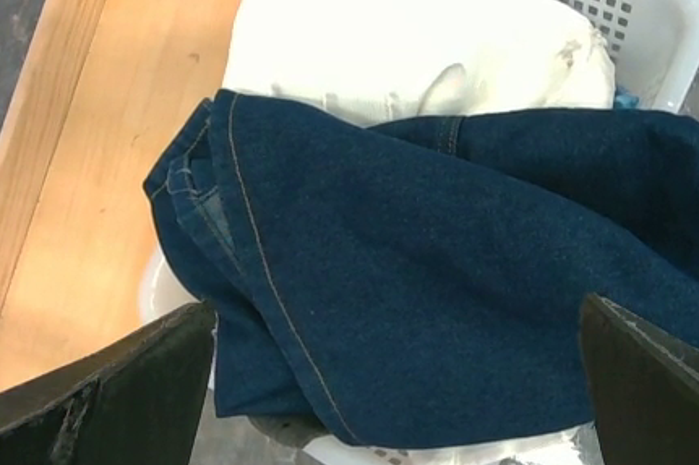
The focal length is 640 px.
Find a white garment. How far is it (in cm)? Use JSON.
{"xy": [357, 28], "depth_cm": 35.3}
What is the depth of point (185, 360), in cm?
13.0
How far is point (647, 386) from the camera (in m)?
0.11
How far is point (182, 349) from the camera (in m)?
0.13
